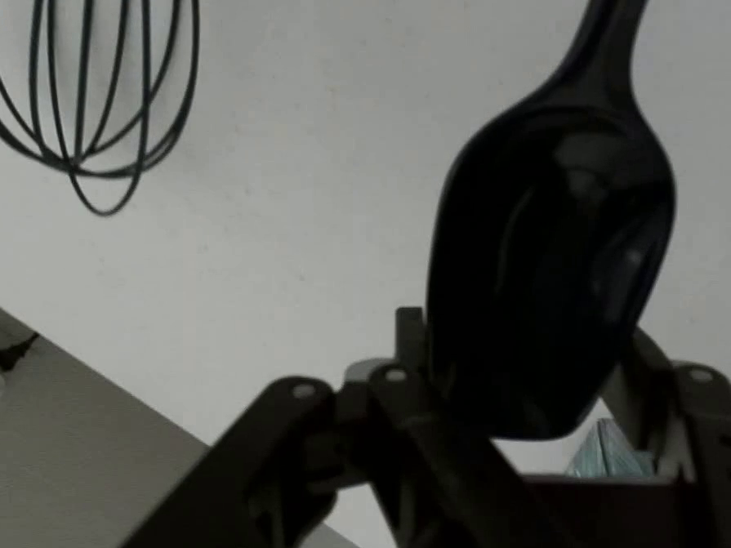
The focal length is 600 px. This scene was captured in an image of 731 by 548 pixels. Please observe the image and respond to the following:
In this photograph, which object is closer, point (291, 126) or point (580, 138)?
point (580, 138)

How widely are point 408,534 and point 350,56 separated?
0.151 meters

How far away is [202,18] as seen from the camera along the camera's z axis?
0.195m

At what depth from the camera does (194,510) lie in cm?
8.8

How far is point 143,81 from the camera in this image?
0.672ft

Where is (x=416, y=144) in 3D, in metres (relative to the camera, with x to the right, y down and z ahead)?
(0.019, -0.047, 0.219)

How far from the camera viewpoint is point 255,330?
292 millimetres

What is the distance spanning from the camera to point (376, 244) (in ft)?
0.823

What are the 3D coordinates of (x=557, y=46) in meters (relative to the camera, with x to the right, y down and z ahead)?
(0.062, -0.074, 0.191)

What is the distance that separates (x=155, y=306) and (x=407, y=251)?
0.122m

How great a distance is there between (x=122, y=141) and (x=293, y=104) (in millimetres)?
67

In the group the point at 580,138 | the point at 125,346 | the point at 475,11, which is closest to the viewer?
the point at 580,138

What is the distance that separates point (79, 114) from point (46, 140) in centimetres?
3.6

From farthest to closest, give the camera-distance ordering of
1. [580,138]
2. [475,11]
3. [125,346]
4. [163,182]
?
[125,346]
[163,182]
[475,11]
[580,138]

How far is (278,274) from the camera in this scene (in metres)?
0.267

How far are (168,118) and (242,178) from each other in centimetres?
3.3

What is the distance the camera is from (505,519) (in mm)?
75

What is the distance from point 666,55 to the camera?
0.190 meters

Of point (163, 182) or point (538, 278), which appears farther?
point (163, 182)

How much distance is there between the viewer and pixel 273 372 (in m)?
0.312

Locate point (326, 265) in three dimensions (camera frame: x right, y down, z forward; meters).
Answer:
(-0.017, -0.004, 0.261)
